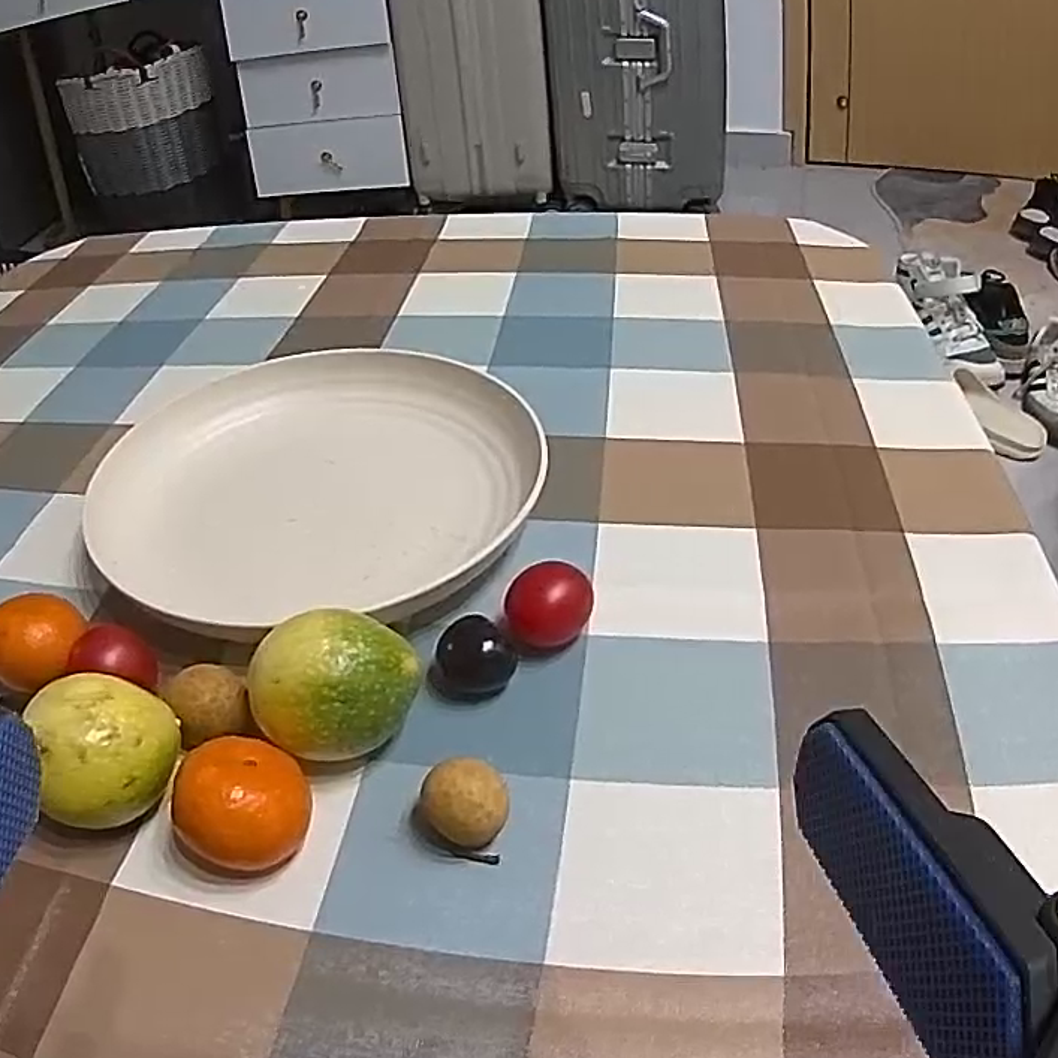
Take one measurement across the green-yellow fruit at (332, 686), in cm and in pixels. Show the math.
Real size ≈ 4.9 cm
Edge pixels: (256, 649), (402, 721)
Apparent size = √((402 - 256)² + (721 - 649)²) = 163 px
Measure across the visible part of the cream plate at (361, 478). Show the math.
Real size ≈ 19.8 cm
Edge pixels: (82, 524), (544, 458)
Apparent size = √((544 - 82)² + (524 - 458)²) = 467 px
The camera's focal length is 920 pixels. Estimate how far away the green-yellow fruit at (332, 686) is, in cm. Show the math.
Depth = focal length · real size / apparent size = 920 · 4.9 / 163 = 27.7 cm
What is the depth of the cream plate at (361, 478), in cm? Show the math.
Depth = focal length · real size / apparent size = 920 · 19.8 / 467 = 39.0 cm
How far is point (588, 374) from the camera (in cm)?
47.8
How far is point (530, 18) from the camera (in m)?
1.634
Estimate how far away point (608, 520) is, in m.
0.376
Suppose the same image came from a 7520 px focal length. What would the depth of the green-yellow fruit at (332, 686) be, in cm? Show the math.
Depth = focal length · real size / apparent size = 7520 · 4.9 / 163 = 226.1 cm
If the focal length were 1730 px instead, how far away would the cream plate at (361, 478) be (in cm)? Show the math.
Depth = focal length · real size / apparent size = 1730 · 19.8 / 467 = 73.3 cm
